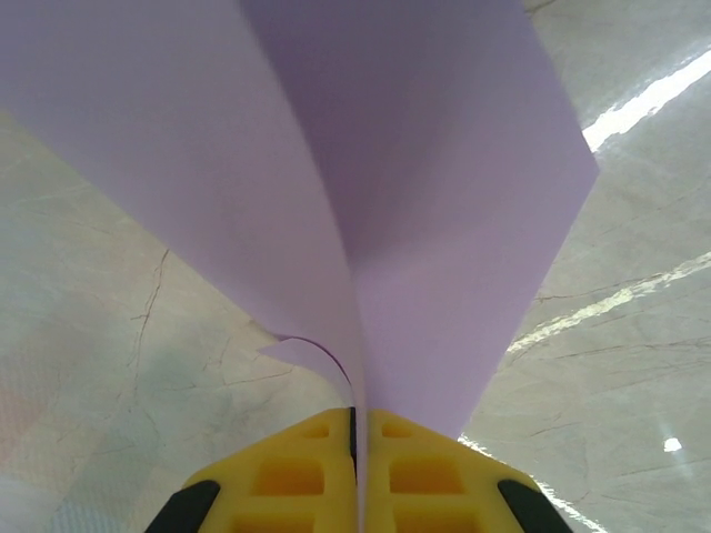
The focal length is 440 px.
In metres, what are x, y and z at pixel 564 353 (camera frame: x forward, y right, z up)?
(0.120, 0.059, -0.024)

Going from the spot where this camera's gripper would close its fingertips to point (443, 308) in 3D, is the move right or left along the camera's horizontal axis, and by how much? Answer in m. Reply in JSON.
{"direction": "right", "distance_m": 0.023}

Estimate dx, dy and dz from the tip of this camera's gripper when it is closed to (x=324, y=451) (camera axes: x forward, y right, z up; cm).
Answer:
(-2.1, -0.6, 0.5)

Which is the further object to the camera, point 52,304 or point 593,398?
point 52,304

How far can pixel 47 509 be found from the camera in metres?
0.34

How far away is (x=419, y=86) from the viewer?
80 millimetres

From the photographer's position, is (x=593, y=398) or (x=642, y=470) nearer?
(x=593, y=398)

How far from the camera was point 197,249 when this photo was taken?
11.9 cm

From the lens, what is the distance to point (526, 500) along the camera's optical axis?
0.06 meters

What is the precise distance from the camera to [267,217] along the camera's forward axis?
10.6cm

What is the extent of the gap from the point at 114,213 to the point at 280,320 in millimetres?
54

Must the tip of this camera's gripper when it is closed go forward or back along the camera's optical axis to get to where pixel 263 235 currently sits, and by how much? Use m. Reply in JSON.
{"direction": "forward", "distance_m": 0.018}

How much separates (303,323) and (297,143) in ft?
0.19

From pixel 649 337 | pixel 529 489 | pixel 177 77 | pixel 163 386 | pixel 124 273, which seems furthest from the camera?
pixel 163 386

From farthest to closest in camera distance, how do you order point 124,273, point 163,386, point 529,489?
point 163,386 > point 124,273 > point 529,489

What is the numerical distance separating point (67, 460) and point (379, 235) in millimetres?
260

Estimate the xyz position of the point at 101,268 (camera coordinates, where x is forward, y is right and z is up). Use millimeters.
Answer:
(133, -76, 0)

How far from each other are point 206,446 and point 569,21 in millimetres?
211

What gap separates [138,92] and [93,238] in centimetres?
5.2

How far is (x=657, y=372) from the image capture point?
118 millimetres

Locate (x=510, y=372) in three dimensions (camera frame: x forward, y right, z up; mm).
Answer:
(129, 48, -31)

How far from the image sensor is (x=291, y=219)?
10.5 centimetres

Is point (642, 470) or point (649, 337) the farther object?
point (642, 470)

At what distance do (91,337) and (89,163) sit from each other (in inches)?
3.15

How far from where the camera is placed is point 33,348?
173 mm

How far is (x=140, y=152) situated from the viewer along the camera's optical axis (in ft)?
0.33

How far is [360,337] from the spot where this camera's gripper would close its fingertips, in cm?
3.8
